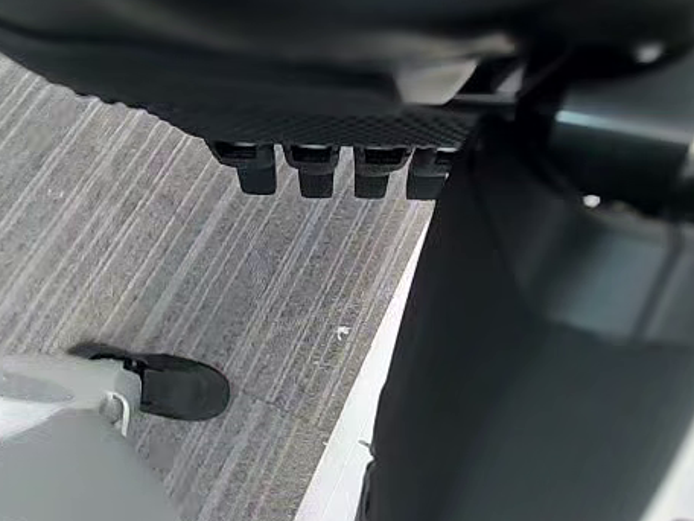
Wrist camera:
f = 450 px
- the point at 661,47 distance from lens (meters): 0.049
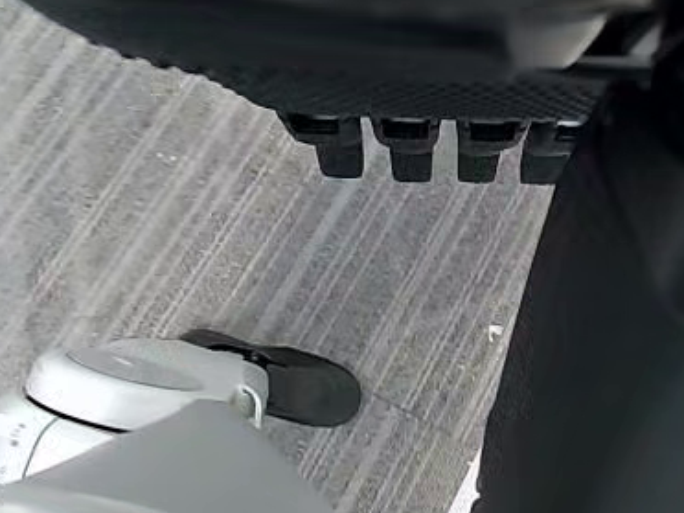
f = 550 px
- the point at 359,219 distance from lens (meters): 0.632
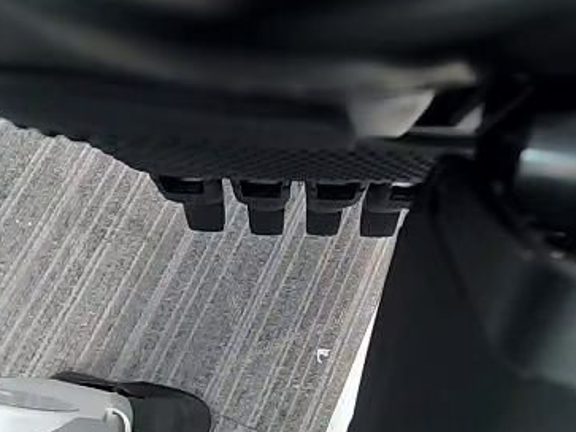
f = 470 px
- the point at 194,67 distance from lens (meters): 0.051
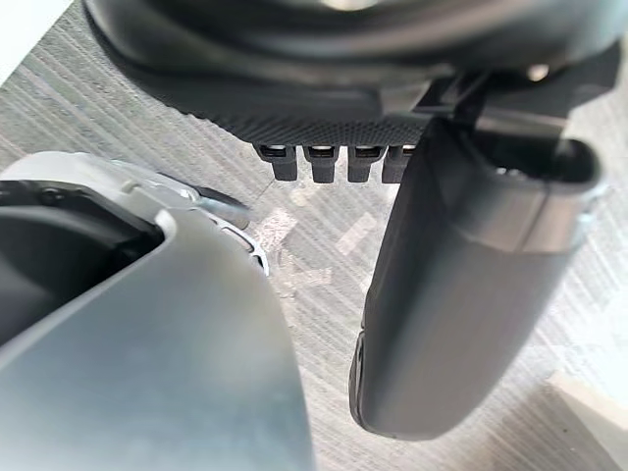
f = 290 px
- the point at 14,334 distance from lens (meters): 0.061
